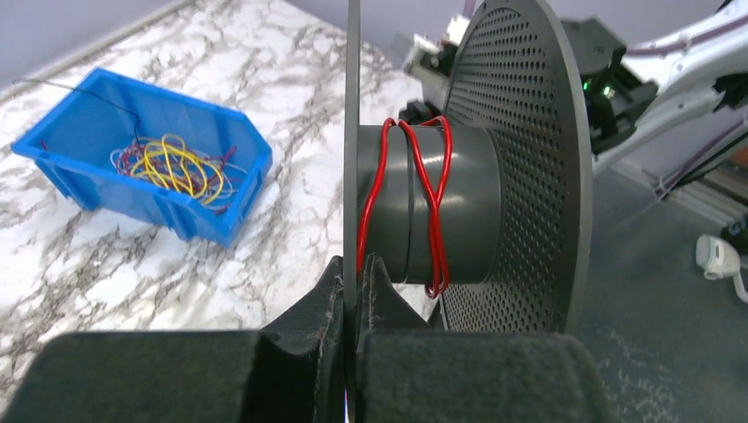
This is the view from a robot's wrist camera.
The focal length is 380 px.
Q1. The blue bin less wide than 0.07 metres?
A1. No

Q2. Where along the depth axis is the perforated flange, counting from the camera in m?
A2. 0.146 metres

